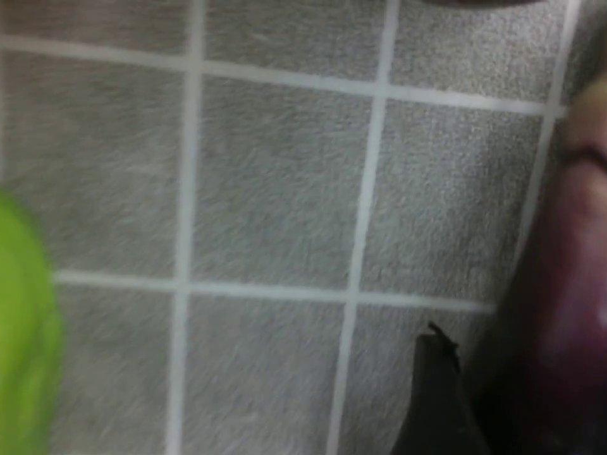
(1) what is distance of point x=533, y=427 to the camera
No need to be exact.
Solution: 10 centimeters
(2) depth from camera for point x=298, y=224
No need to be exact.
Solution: 13 centimeters
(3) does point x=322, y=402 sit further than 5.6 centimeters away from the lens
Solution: Yes
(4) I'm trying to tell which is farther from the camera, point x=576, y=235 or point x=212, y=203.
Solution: Point x=212, y=203
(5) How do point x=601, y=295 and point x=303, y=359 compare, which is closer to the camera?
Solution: Point x=601, y=295
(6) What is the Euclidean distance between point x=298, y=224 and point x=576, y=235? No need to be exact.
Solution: 6 centimeters
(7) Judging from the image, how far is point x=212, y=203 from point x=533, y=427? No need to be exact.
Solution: 8 centimeters
